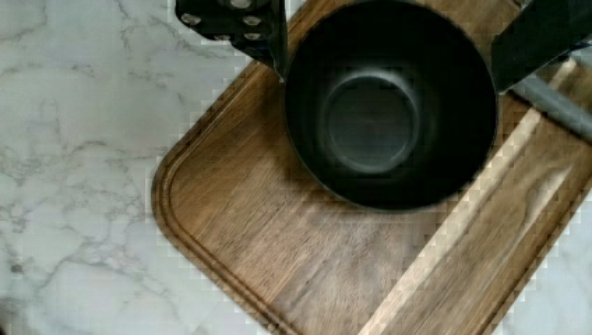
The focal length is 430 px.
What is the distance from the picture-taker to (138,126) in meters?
0.391

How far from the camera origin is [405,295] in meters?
0.374

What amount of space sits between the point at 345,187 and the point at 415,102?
0.345 ft

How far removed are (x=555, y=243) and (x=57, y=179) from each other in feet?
1.502

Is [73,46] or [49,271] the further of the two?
[73,46]

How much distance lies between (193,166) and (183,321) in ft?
0.434

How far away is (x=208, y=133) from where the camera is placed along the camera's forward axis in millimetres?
381

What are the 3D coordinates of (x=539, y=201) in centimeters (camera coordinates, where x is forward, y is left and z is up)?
(39.9, -21.9, -3.5)

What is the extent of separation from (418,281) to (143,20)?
0.347 meters

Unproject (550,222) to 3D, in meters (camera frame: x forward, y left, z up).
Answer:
(0.397, -0.228, -0.054)

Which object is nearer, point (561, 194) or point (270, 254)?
point (270, 254)

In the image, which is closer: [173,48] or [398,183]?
[398,183]

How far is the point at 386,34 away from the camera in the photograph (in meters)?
0.367

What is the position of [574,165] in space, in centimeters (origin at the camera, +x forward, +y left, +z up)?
(40.8, -25.7, -0.2)

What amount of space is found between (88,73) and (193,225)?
0.172m

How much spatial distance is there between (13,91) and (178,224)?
193 mm

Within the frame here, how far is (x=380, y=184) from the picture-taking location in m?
0.373

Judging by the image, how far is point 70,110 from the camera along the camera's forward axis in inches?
15.27

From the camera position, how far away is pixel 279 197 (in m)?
0.378

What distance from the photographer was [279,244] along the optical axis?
372 millimetres

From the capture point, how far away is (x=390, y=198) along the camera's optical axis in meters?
0.350
